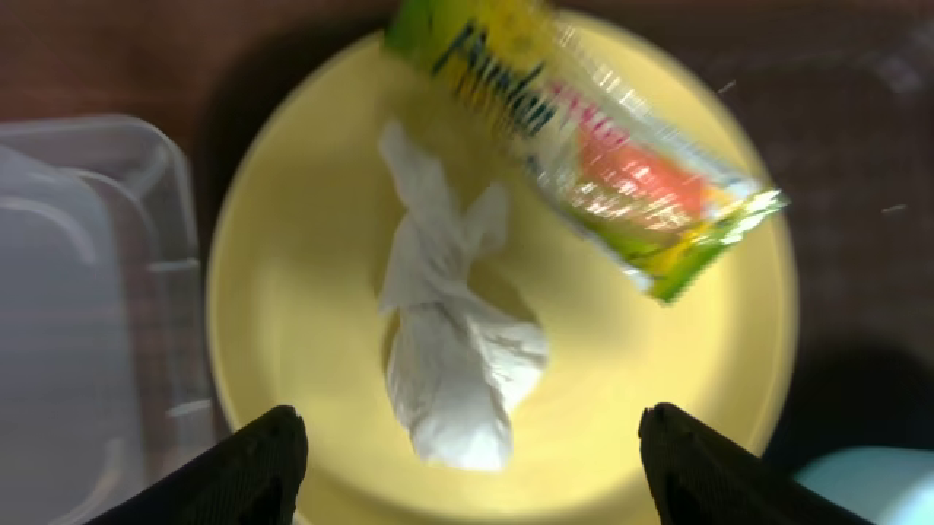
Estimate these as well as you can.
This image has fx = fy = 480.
Quick one: in the hand's frame, is the wrapper at 660,201 up or down from the tool line, and how far (inches)?
=> up: 0.8 inches
How far apart sideways are the gripper tips and the wrapper at 660,201, and in what direction (inches)?
=> right: 2.6 inches
Would a move to the left bring the gripper in line with the round yellow plate at 698,355? Return a boolean.
=> false
how far is the round yellow plate at 698,355 in front of gripper along the direction its pointing
I need it in inches.
=> 2.7 inches
Forward distance along the tool axis, fingertips to the wrapper at 660,201 (inches)?
=> 3.3 inches
Compute the distance along the gripper's forward axis from the finger tips to the white tissue at 469,358. I need it in inches.
=> 2.3 inches
